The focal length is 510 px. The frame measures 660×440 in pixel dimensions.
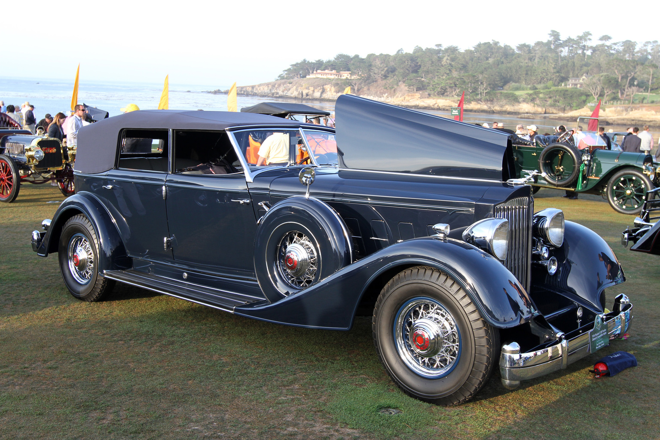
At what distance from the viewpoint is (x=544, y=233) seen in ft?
12.3

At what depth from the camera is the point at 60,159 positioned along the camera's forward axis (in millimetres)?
10219

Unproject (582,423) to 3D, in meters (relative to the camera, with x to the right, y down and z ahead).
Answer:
(1.40, 1.13, 2.83)

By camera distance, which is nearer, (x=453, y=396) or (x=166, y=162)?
(x=453, y=396)

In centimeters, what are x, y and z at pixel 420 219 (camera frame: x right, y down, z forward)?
(63, 0, 354)

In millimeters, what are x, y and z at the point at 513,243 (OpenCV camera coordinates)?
(1246, 159, 3467)

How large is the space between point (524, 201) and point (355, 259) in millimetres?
1234

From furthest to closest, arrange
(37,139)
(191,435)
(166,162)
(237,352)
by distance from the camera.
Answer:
(37,139) > (166,162) > (237,352) > (191,435)

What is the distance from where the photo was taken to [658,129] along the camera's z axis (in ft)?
173

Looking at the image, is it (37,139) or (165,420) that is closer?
(165,420)

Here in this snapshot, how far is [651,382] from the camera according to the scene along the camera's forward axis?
3.36 m

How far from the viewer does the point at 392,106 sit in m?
4.07

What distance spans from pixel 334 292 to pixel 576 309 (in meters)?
1.74

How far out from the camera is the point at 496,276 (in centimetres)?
284

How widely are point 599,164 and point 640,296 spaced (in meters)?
7.36

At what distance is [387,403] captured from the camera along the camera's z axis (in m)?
3.01

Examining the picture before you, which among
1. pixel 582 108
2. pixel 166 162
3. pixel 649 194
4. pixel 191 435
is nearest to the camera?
pixel 191 435

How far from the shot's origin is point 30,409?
9.30 ft

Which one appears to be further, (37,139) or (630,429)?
(37,139)

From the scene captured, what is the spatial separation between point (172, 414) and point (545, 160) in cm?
1130

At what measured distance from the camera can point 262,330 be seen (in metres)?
4.22

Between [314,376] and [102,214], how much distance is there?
2756mm

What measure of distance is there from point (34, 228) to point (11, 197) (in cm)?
276
